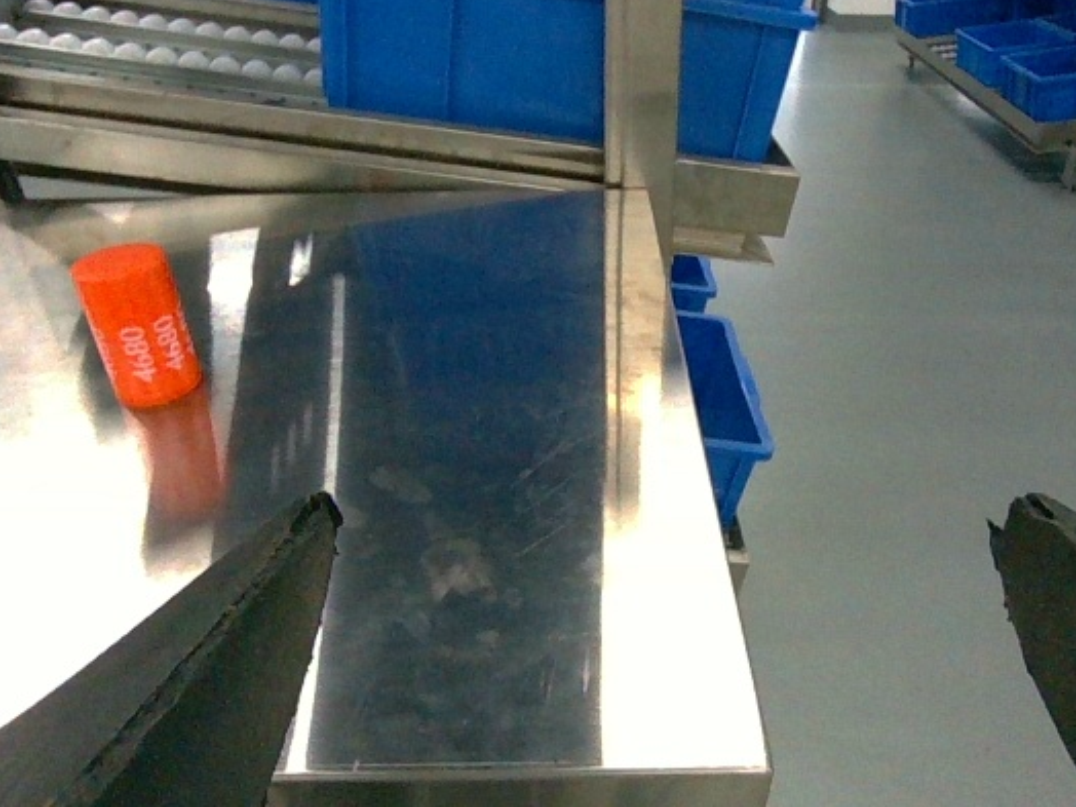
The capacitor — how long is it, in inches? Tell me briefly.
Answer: Roughly 3.7 inches.
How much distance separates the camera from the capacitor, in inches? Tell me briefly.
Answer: About 17.7 inches.
